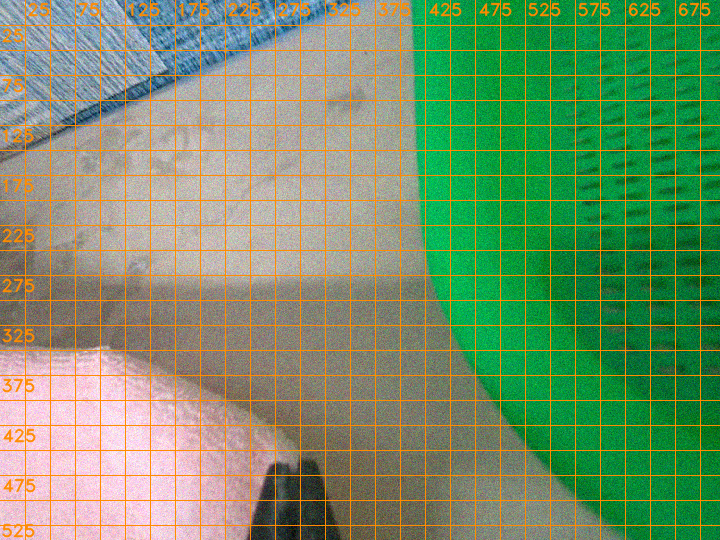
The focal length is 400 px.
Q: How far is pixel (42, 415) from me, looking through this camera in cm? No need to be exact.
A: 16 cm
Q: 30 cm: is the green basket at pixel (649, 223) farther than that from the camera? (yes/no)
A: no
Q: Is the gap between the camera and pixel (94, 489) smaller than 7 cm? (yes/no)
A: no
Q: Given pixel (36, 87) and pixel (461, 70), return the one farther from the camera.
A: pixel (36, 87)
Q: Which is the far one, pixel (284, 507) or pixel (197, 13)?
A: pixel (197, 13)
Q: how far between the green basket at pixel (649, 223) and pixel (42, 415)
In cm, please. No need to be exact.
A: 25 cm
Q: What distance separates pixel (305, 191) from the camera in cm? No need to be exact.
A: 22 cm
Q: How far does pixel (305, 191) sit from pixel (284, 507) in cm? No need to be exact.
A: 16 cm
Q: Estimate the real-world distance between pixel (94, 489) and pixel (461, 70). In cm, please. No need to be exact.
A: 20 cm
